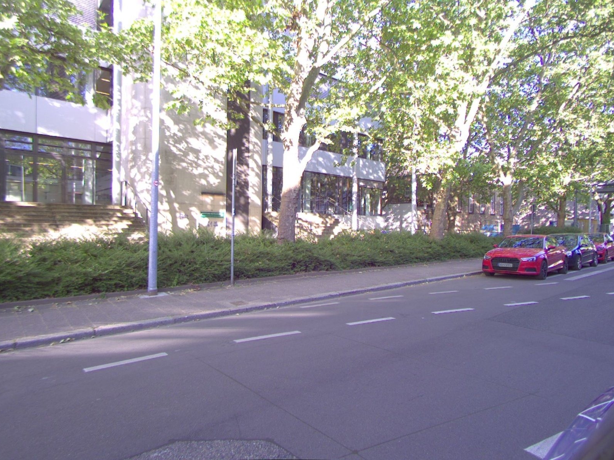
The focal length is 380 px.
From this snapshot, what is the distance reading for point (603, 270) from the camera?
1496 cm

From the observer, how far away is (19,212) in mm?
12794

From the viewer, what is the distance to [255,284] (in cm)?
928

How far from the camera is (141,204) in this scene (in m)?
16.2

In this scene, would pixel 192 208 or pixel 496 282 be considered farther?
pixel 192 208

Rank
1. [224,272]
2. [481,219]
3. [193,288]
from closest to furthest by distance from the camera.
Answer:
[193,288] < [224,272] < [481,219]

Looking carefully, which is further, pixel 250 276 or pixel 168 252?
pixel 250 276

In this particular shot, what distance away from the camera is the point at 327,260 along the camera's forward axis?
1178 centimetres

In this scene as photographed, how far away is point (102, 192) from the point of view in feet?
68.3

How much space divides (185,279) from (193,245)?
1.29 m

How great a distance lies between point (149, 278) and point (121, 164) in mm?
11231

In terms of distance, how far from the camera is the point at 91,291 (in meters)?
7.36

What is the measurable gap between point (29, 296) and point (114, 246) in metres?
2.36

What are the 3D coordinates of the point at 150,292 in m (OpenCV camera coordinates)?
(-3.28, 1.25, 7.80)

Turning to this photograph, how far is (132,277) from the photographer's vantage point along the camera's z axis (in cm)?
794

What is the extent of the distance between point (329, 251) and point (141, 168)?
9.30 meters

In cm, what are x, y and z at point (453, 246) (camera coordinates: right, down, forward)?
(635, 68, 1701)

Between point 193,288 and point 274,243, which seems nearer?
point 193,288

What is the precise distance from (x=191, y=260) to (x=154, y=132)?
118 inches

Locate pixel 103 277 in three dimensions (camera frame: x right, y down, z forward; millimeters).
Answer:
(-4133, 922, 7499)

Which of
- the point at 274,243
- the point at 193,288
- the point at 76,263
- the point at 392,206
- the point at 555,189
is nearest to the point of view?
the point at 76,263

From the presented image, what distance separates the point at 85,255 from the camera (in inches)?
310

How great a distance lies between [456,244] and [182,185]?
1248 cm
